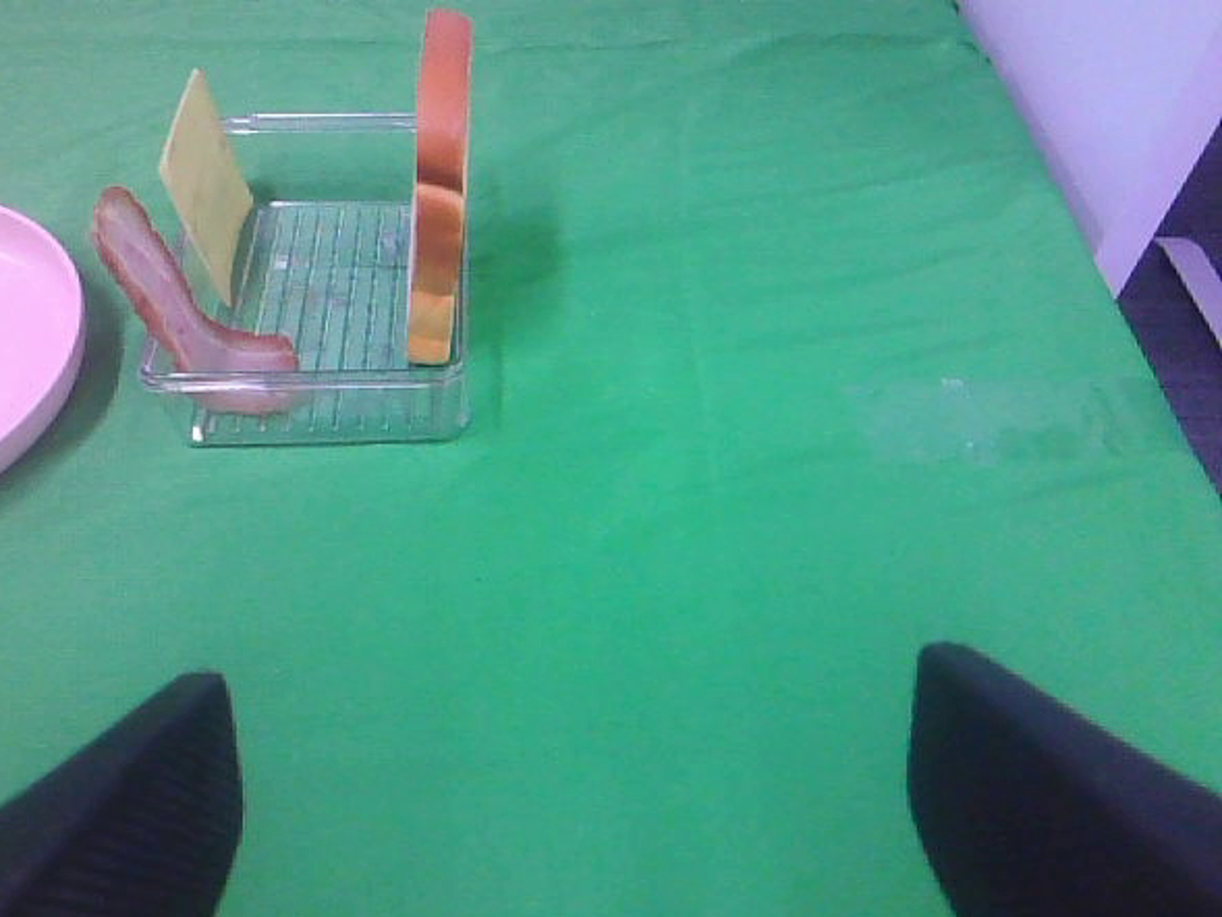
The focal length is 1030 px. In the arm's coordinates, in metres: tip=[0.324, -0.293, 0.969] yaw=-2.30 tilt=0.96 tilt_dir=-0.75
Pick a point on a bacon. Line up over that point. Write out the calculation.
Bacon: pixel (200, 343)
Where the gripper would land: below the image
Offset right in the image ≈ -0.141 m
Offset up in the image ≈ 0.254 m
Image right, in the arm's axes = (cos(yaw), sin(yaw)) = (cos(-2.30), sin(-2.30)) = (-0.666, -0.746)
Image up, in the arm's axes = (-sin(yaw), cos(yaw)) = (0.746, -0.666)
Move = offset right × image right + offset up × image up = -0.141 × (-0.666, -0.746) + 0.254 × (0.746, -0.666) = (0.283, -0.064) m
Goal = tip + move = (0.324, -0.293) + (0.283, -0.064) = (0.607, -0.357) m
Length of the move = √(0.283² + (-0.064)²) = 0.290 m
Already lined up (within 0.02 m)? 0.290 ≥ 0.02, so no
